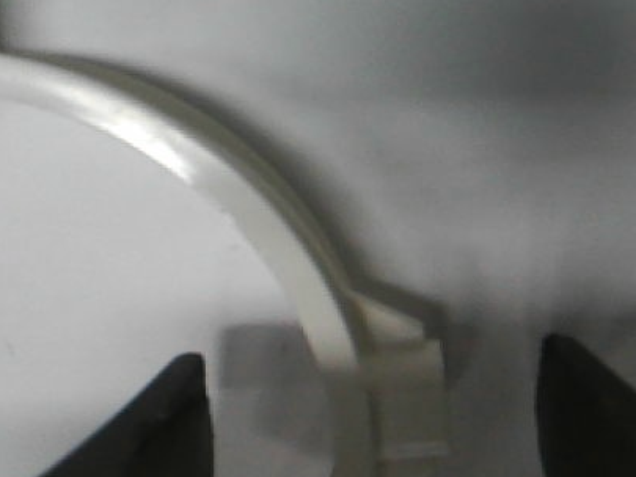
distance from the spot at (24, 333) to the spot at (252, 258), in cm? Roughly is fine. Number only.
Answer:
4
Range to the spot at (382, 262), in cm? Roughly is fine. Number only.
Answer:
13
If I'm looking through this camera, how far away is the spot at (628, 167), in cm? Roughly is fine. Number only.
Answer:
12
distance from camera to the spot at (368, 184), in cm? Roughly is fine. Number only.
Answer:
13
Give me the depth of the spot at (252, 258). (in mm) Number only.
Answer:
130
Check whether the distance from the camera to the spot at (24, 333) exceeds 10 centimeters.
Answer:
Yep.
